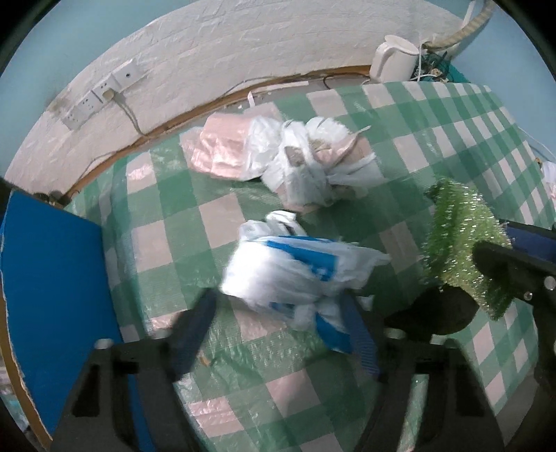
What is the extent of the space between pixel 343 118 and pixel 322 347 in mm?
186

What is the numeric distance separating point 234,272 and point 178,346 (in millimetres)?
47

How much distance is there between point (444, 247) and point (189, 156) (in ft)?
0.599

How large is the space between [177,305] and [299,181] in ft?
0.383

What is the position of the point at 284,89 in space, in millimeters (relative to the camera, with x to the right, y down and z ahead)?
(30, -524, 642)

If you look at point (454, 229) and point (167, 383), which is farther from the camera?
point (454, 229)

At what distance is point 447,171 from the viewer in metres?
0.156

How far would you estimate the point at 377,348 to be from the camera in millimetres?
64

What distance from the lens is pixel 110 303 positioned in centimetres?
14.1

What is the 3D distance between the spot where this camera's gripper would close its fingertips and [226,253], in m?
0.044

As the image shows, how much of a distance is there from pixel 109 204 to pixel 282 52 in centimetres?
68.6

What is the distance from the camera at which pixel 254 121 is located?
0.123 m

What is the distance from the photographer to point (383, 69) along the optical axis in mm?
455

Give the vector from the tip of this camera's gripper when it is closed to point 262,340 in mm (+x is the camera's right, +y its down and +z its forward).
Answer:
(-9, 37, 2)

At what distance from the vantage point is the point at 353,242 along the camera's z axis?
0.149 metres

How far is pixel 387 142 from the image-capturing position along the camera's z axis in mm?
161

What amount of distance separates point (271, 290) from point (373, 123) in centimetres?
16.8

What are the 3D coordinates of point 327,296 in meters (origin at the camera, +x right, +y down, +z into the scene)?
(0.028, 0.033, 0.109)

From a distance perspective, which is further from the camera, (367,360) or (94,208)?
(94,208)

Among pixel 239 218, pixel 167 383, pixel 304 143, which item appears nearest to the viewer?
pixel 167 383

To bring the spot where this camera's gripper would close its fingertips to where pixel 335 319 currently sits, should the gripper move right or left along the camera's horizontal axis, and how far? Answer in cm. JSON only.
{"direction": "right", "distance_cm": 3.2}

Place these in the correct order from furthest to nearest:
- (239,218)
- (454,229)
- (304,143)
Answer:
(239,218)
(304,143)
(454,229)

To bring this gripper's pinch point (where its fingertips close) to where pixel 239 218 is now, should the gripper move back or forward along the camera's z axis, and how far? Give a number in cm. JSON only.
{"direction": "forward", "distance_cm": 2.2}

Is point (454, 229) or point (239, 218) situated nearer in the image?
point (454, 229)

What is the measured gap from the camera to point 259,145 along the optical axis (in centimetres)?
12.4

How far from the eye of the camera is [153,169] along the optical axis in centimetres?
15.5

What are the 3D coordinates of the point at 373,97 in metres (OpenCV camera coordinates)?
(0.094, -0.133, 0.160)
